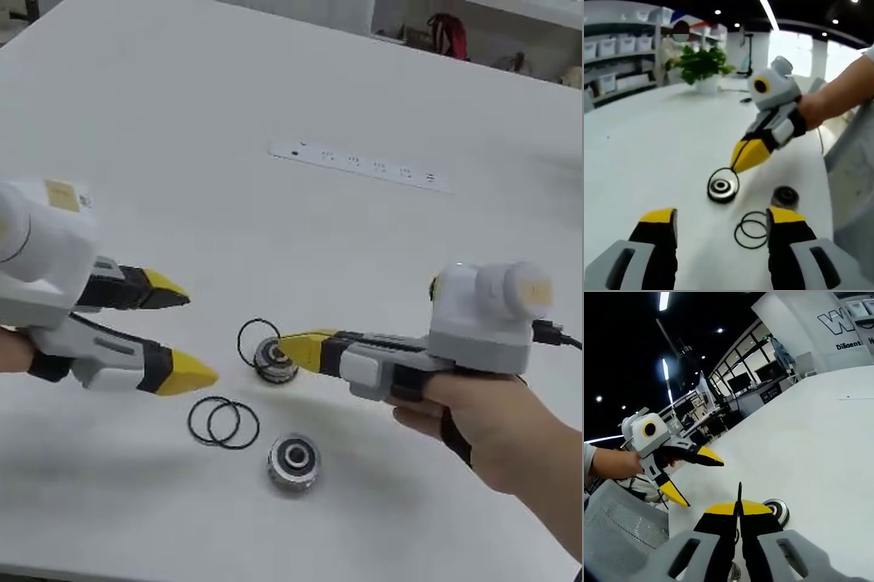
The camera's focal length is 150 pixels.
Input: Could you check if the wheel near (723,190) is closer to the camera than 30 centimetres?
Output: yep
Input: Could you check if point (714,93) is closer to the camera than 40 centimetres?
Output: nope
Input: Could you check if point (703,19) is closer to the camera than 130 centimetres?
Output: nope
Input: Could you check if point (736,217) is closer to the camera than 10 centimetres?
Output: nope
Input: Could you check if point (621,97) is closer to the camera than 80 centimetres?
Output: nope
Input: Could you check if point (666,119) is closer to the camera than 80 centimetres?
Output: yep
